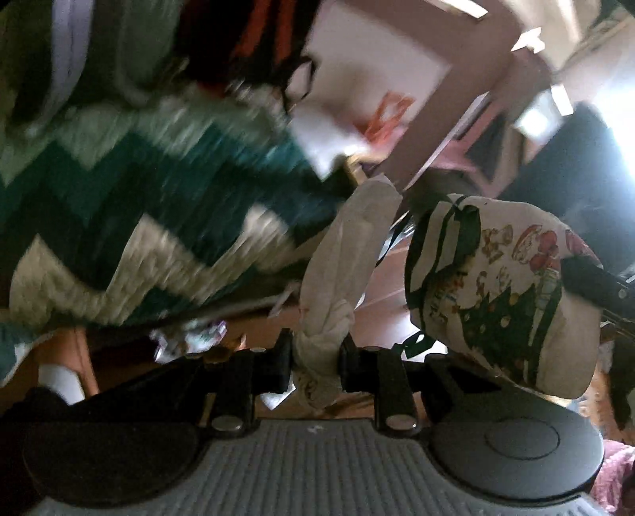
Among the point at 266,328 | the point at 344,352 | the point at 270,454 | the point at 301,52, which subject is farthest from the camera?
the point at 266,328

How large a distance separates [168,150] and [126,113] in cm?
13.6

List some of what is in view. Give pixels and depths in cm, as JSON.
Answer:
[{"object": "teal-and-cream zigzag blanket", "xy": [131, 222], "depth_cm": 30.1}, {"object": "knotted cream cloth", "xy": [341, 278], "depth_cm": 12.4}]

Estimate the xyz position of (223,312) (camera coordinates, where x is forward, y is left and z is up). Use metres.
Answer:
(0.584, 0.187, -0.096)

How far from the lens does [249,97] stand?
0.537 m

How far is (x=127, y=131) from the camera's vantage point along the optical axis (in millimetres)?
371

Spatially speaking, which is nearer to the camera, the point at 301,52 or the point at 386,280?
the point at 301,52

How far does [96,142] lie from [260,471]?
0.490m

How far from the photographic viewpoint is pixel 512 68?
26.9 cm

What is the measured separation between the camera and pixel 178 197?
0.348m

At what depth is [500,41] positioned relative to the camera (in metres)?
0.247

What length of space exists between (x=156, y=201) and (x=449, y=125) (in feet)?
1.358

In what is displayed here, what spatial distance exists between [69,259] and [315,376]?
1.002 feet

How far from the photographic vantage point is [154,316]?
0.409 m

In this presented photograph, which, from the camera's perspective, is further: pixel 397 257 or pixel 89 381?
pixel 397 257

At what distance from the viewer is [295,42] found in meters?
0.501

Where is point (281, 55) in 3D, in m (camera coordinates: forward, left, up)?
(0.508, 0.070, 0.438)

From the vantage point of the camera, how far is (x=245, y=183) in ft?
1.332
